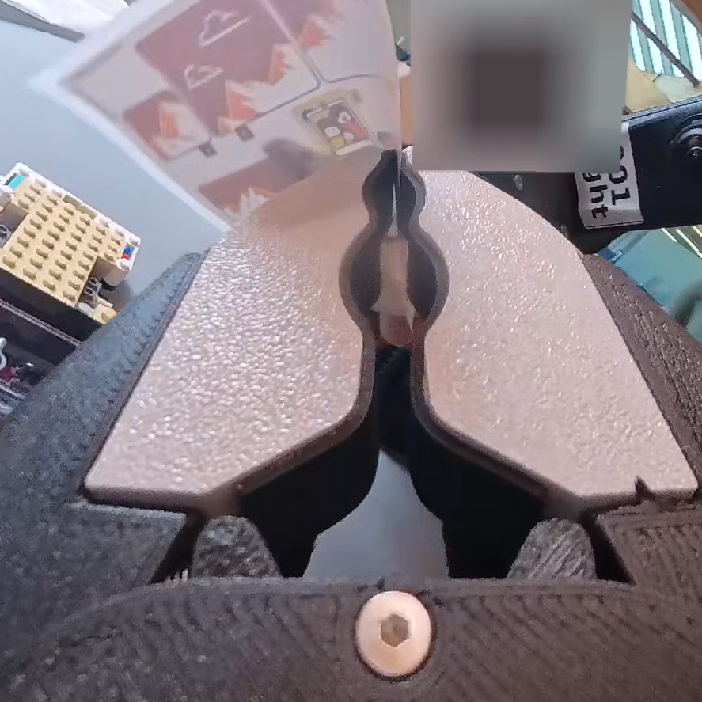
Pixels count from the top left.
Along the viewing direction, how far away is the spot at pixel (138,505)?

The spot at pixel (138,505) sits about 0.070 metres away.

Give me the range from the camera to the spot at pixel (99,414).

That's 0.077 metres.

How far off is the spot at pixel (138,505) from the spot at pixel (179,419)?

approx 0.010 metres

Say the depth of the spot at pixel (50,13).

The camera is 0.462 metres from the spot at pixel (50,13).

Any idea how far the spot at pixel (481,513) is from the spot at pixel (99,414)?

Roughly 0.044 metres.

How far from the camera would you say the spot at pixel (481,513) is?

Maybe 0.076 metres.

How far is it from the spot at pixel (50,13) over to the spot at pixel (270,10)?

I'd say 0.475 metres.

